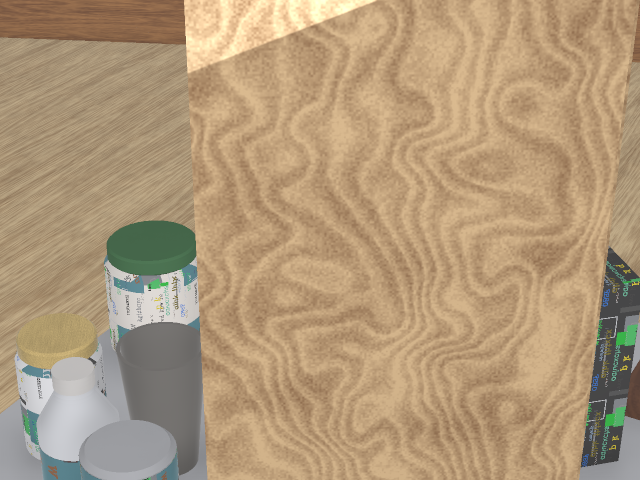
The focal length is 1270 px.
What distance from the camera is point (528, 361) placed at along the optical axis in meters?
0.808

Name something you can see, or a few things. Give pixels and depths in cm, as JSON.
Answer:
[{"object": "bottle", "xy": [71, 417], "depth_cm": 89.2}]

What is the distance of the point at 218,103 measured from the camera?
708 millimetres

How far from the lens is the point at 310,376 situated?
800 mm

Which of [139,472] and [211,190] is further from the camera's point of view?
[139,472]

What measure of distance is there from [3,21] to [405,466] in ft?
11.287

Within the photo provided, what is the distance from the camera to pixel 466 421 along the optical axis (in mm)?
827

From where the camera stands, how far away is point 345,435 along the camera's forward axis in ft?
2.704

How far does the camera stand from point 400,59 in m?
0.704

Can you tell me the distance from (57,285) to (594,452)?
1.806 meters

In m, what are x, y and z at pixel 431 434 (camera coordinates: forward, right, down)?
(0.829, 0.073, 0.127)

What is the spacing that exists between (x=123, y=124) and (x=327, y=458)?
267.6 cm

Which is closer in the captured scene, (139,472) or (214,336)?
(214,336)

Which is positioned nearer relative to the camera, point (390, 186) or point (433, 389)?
point (390, 186)

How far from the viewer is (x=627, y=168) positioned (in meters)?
3.178

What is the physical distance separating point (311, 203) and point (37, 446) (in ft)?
1.329

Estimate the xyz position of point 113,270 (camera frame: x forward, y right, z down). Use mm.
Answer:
(1126, -184, 27)

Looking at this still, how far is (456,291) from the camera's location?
2.556 feet
